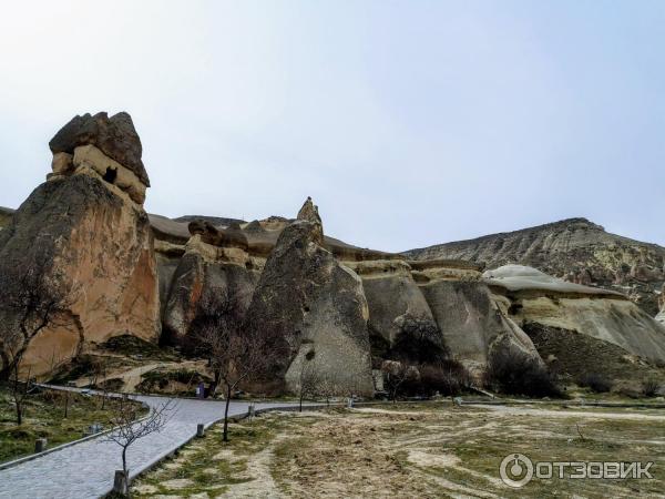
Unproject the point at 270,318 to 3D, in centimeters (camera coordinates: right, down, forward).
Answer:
(-319, 359, 2688)

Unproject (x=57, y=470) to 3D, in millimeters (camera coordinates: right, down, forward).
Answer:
(-4157, 3337, 7824)

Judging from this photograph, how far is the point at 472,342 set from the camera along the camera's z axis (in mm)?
36000

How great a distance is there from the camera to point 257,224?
5206 cm

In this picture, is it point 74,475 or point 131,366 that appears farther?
point 131,366

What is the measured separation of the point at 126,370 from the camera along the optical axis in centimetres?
2381

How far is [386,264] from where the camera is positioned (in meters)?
41.0

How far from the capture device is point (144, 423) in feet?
43.2

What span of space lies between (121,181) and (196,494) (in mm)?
26725

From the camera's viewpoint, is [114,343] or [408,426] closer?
[408,426]

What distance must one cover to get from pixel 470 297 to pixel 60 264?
28.1m

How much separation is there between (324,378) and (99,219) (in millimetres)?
14508

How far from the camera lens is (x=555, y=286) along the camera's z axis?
49.2m

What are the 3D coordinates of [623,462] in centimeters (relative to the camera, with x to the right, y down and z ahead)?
(549, 403, 979)

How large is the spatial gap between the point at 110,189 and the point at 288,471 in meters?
24.5

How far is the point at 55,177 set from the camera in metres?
28.3

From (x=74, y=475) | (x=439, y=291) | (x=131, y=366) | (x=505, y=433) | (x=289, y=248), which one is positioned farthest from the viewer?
(x=439, y=291)

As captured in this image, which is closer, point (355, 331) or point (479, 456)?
point (479, 456)

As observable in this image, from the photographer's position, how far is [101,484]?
23.0 feet

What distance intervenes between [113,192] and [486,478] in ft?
86.9

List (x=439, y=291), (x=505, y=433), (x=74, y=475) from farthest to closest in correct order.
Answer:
(x=439, y=291), (x=505, y=433), (x=74, y=475)

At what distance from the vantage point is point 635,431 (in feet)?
48.6

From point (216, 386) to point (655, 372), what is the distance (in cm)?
3146
